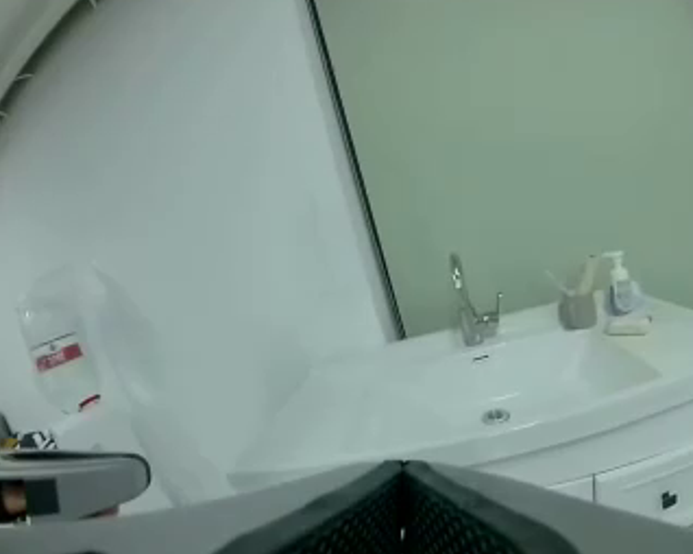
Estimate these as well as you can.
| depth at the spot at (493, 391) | 0.740 metres. |
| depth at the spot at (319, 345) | 1.035 metres. |
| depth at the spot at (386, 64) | 1.032 metres. |
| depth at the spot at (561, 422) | 0.382 metres. |
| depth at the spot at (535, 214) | 0.929 metres. |
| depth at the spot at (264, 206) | 1.044 metres. |
